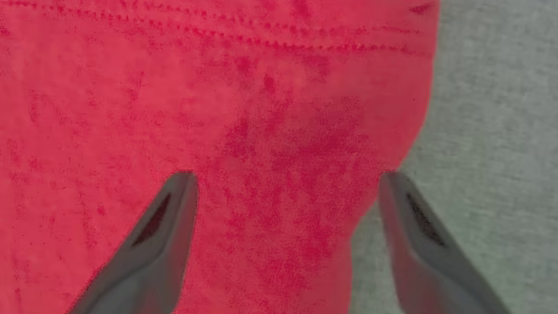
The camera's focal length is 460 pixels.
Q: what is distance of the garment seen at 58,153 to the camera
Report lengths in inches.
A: 5.4
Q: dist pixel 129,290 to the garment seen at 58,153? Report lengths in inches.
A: 3.1
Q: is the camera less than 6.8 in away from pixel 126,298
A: yes
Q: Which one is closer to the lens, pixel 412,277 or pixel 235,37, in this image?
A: pixel 412,277
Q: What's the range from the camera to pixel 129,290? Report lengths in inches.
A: 3.0
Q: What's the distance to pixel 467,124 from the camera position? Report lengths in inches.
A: 5.3
